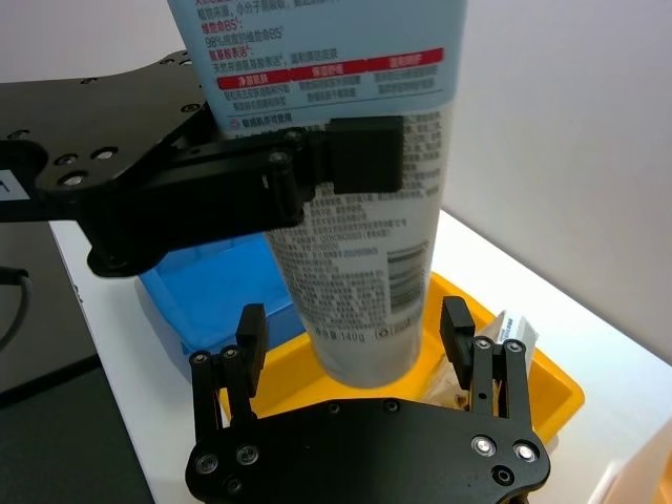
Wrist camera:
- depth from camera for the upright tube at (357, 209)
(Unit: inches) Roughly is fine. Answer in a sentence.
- The camera is 5 inches from the upright tube at (357, 209).
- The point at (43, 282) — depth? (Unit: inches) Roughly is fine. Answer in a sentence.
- I'd estimate 39 inches.
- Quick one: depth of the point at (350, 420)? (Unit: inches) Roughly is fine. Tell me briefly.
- Maybe 4 inches.
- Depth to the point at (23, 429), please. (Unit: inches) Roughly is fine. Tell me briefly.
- Maybe 41 inches.
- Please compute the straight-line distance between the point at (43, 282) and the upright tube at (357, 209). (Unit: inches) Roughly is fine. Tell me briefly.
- Straight line: 45 inches.
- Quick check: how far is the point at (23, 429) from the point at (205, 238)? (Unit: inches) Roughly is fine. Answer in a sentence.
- I get 51 inches.
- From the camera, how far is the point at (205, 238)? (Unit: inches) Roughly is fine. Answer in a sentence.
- It's roughly 4 inches from the lens.
